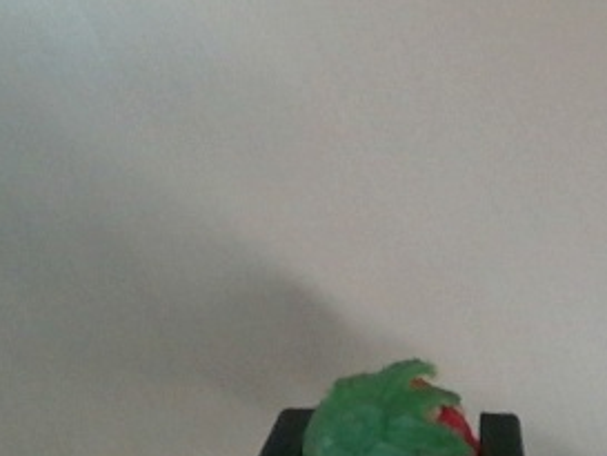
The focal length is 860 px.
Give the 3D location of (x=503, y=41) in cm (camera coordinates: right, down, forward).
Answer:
(5.0, -4.7, 20.8)

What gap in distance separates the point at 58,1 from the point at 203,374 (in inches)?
3.85

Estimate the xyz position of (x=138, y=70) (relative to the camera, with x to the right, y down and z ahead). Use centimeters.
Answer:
(-3.9, -3.9, 21.8)

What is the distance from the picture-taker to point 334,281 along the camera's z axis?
21.2 centimetres

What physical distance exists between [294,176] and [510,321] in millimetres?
63

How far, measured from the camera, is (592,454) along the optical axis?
0.204 meters

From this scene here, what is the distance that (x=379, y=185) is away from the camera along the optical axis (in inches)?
8.30

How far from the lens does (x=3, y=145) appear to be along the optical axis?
22.2 centimetres

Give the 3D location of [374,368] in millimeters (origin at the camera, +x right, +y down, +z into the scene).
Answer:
(18, 34, 210)

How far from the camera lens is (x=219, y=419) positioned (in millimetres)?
214

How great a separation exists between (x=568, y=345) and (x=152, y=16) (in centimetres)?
13.0

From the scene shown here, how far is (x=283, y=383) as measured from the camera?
21.3 centimetres

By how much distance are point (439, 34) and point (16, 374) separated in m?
0.130

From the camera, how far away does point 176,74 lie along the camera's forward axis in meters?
0.217

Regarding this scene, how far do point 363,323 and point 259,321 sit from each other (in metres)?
0.025

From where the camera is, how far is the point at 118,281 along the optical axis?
0.714ft

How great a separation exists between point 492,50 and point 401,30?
23mm

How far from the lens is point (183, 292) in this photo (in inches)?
8.50
